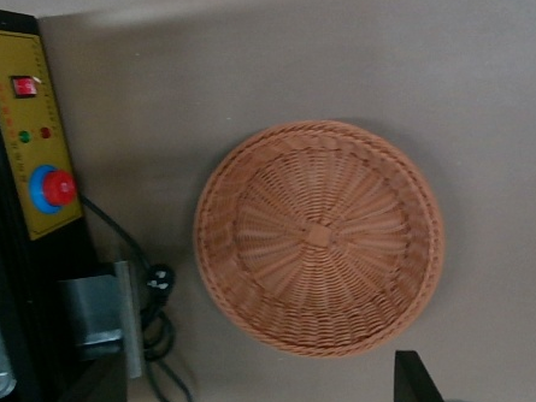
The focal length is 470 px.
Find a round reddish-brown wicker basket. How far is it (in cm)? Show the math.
Location: (318, 228)
Edges: (195, 238), (442, 238)
Apparent size = 442 - 195 = 247 px
Real size ≈ 28.6 cm
Distance from the camera = focal length × real size / apparent size = 470 × 28.6 / 247 = 54.4 cm
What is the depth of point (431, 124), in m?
0.554
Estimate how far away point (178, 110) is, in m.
0.575
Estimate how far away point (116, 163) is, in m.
0.596
